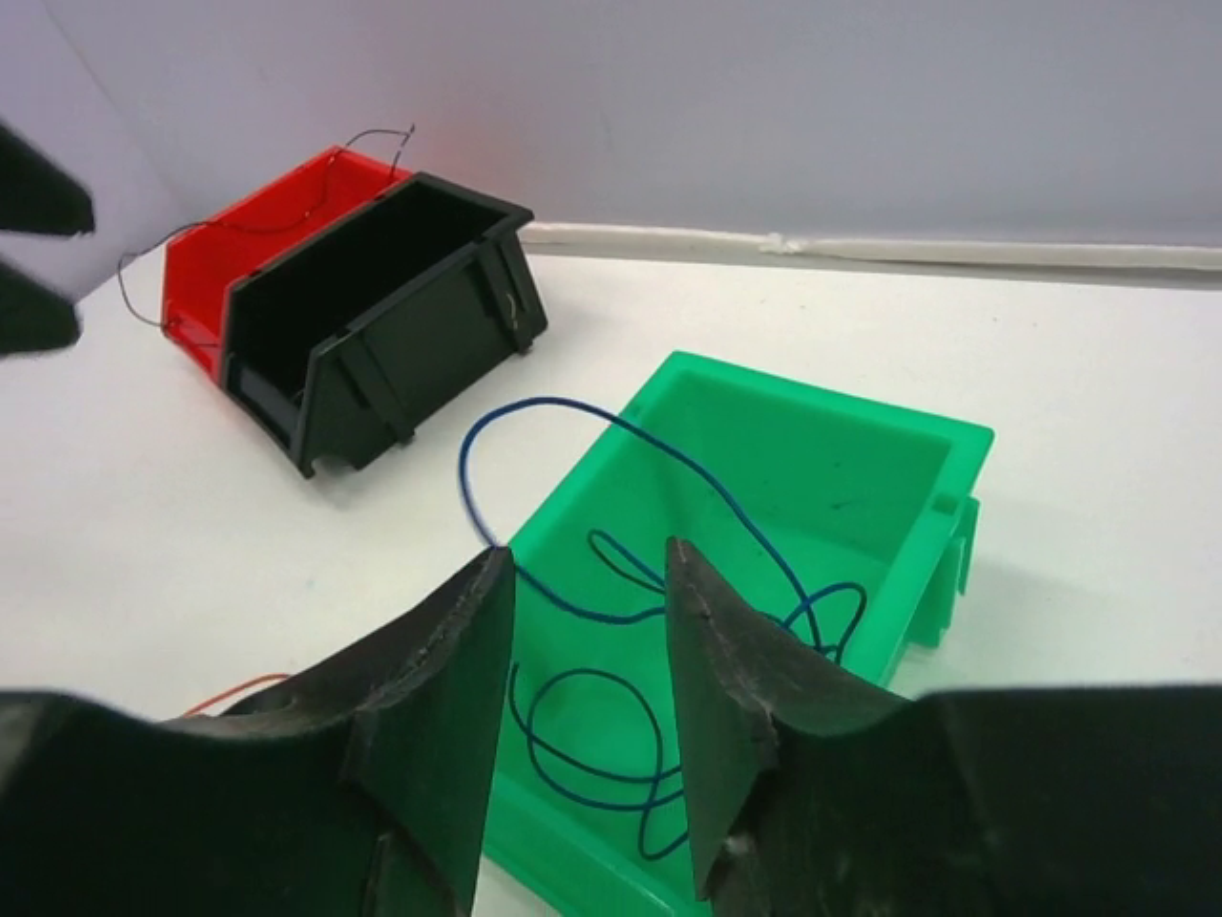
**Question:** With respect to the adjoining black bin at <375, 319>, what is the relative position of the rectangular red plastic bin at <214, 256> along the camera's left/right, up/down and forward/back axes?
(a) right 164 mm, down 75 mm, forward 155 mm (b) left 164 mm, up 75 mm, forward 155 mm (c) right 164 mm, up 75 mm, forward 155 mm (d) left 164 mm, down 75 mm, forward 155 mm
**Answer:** (b)

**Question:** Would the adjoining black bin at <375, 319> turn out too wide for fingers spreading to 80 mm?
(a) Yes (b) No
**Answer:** (a)

